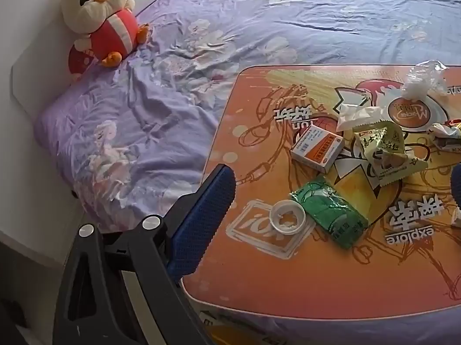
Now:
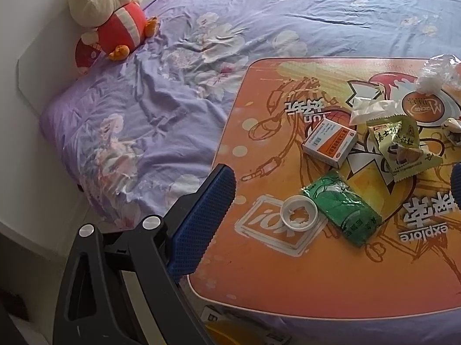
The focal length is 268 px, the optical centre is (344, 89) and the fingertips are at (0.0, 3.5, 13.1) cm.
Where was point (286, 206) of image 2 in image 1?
[275, 210]
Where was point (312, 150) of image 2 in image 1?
[299, 156]
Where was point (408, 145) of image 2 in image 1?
[393, 150]
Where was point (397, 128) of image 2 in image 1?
[382, 133]
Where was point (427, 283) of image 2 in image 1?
[413, 285]
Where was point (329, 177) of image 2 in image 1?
[317, 182]
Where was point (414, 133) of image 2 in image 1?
[399, 138]
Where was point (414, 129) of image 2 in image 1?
[400, 135]
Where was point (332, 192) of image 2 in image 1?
[320, 196]
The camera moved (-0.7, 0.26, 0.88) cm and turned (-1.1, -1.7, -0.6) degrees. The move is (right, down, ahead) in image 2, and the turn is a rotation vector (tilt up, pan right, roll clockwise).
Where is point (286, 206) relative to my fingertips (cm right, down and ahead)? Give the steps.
Match in image 1: (275, 210)
Lens distortion: too large to triangulate
Depth ~ 26.8 cm
Right of the camera ~ -6.3 cm
Down from the camera ~ 12.7 cm
From the fingertips = (right, down, depth) - fingertips = (-6.3, 12.7, 26.8) - (0.0, 3.5, 13.1) = (-6.3, 9.2, 13.7) cm
Would the fingertips close on that exact spot? no
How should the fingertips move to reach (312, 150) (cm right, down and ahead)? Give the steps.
Match in image 1: (299, 156)
Lens distortion: small
Without the rotation = (299, 156) rotated by (1.1, 1.7, 0.6) degrees = (307, 150)
Disparity in x = 307 - 312 = -5 px, too small to triangulate
Depth ~ 30.6 cm
Right of the camera = (x - centre x) * depth / focal length = (312 - 344) * 30.6 / 268 = -3.7 cm
Down from the camera = (y - centre y) * depth / focal length = (150 - 89) * 30.6 / 268 = 7.0 cm
From the fingertips = (right, down, depth) - fingertips = (-3.7, 7.0, 30.6) - (0.0, 3.5, 13.1) = (-3.7, 3.5, 17.5) cm
Would the fingertips close on that exact spot? no
